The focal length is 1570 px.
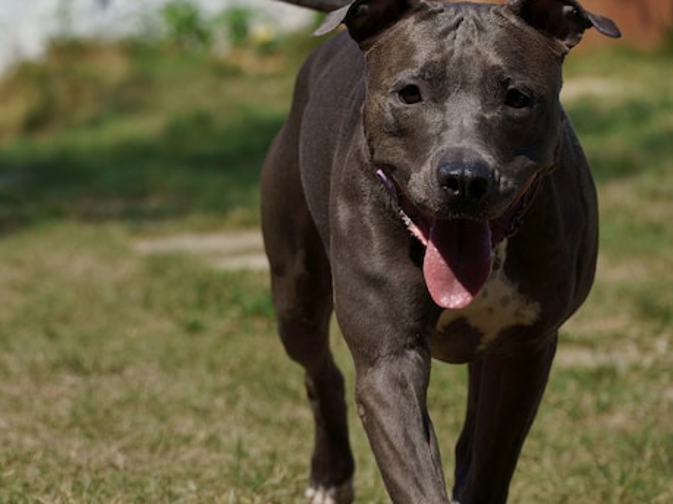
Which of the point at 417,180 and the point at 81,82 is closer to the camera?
the point at 417,180

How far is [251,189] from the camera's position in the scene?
10.3 meters

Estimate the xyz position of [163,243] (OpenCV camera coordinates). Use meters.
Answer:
(-1.01, -0.05, 9.14)

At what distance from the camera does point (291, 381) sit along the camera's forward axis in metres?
6.45

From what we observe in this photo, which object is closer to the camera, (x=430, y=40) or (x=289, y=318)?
(x=430, y=40)

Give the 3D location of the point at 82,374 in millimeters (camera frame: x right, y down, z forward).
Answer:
(-1062, 513, 6533)

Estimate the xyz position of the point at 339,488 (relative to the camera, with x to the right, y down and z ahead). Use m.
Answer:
(0.01, 0.75, 4.93)

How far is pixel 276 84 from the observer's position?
13433mm

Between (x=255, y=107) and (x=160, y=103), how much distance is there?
1.01m

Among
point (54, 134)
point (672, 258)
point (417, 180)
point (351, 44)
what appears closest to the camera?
point (417, 180)

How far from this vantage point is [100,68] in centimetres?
1404

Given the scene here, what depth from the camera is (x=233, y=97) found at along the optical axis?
13.1 metres

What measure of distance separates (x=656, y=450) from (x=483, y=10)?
2.45 m

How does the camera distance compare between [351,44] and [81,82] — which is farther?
[81,82]

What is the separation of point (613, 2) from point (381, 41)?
9774 mm

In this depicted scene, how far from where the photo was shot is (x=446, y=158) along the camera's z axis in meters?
3.34

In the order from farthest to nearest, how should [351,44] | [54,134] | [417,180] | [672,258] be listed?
1. [54,134]
2. [672,258]
3. [351,44]
4. [417,180]

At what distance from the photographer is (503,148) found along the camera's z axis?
3413 millimetres

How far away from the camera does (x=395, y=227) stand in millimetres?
3631

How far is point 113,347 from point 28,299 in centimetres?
106

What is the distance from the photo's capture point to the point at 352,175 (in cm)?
378

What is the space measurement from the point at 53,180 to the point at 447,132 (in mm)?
8225

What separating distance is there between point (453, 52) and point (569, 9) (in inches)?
13.4
